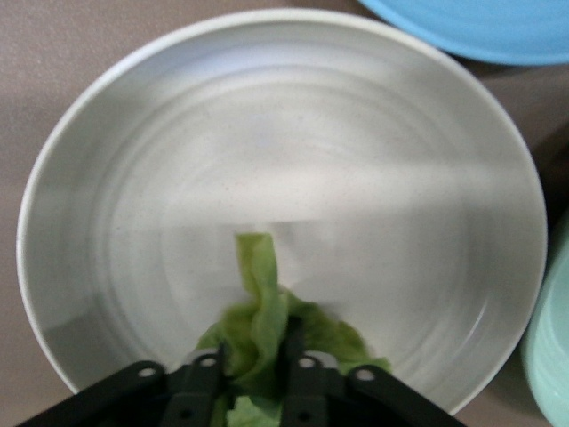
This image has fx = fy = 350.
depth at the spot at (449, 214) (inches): 5.6
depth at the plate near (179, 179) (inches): 5.4
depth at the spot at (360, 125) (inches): 5.1
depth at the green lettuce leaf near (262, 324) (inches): 5.2
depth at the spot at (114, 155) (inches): 4.9
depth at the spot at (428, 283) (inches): 5.9
